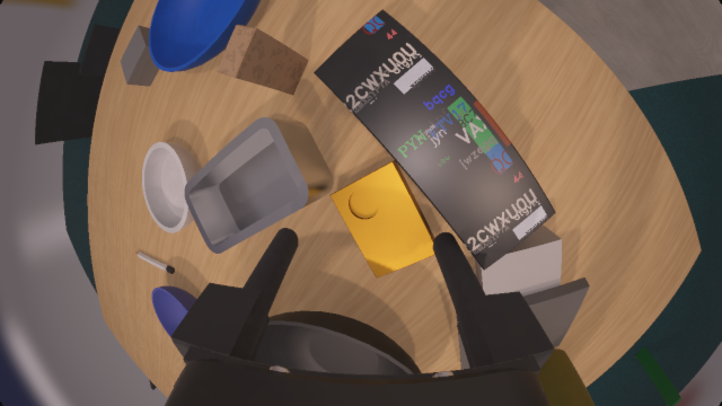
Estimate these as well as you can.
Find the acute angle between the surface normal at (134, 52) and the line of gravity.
1°
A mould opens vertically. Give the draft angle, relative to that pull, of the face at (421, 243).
90°
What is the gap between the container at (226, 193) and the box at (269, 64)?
0.7 inches
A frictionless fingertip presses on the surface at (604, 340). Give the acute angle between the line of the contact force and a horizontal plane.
90°
